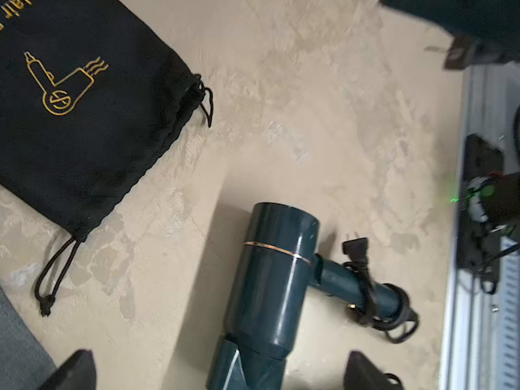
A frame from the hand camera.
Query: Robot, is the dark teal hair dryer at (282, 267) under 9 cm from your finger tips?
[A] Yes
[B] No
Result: [B]
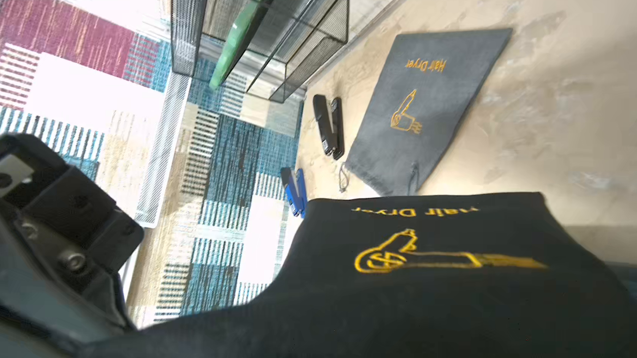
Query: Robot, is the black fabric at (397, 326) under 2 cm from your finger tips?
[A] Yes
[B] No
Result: [B]
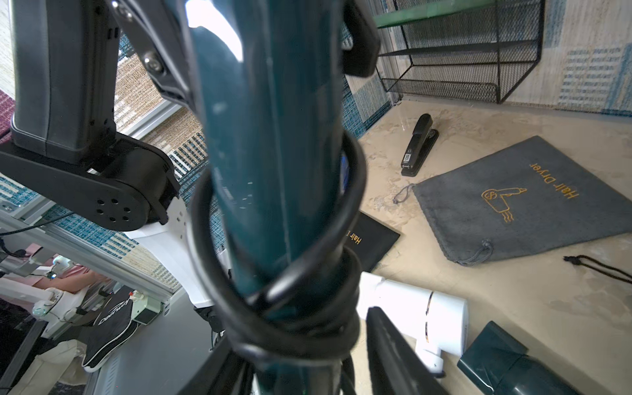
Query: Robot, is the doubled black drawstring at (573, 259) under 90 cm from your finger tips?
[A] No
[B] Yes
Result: [B]
